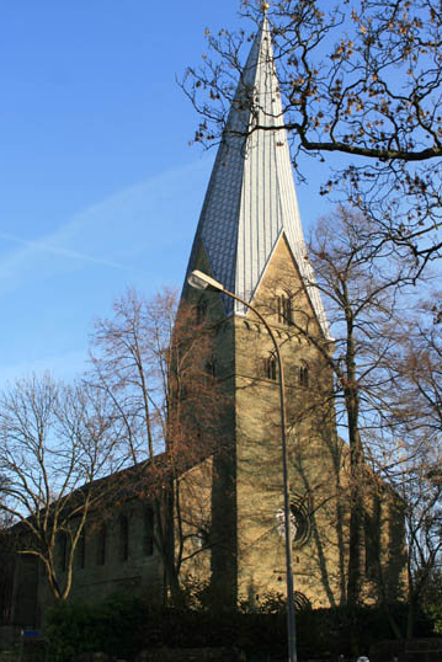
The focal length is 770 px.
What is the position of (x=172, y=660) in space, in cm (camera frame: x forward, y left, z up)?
(1970, 121, -826)

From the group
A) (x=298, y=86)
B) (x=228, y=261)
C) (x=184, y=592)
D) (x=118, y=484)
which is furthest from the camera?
(x=228, y=261)

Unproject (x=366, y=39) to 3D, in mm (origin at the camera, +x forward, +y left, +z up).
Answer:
(11723, -2240, 4487)

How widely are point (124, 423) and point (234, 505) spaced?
24.8ft

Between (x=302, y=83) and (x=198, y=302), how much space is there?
102 feet

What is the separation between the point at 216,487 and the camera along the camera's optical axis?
35.9 metres

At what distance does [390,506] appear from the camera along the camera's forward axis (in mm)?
26126

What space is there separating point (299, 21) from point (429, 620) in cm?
2371

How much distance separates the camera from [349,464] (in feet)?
93.6

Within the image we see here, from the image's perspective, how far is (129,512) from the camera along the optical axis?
3860 cm

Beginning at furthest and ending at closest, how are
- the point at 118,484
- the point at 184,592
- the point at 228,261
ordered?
the point at 228,261
the point at 118,484
the point at 184,592

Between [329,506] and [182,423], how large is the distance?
9069mm

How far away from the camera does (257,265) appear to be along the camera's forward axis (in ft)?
133

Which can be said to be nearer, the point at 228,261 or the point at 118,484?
the point at 118,484

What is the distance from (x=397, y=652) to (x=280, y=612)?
8.37 metres

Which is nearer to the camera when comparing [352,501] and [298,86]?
[298,86]

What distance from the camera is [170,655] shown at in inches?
782

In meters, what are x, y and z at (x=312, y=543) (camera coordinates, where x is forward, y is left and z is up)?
(36.05, -4.19, -9.77)

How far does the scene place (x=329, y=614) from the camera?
1096 inches

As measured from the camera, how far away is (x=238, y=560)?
33088mm

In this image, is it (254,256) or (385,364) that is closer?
(385,364)

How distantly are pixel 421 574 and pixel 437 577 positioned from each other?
10.5ft

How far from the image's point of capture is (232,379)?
3776cm
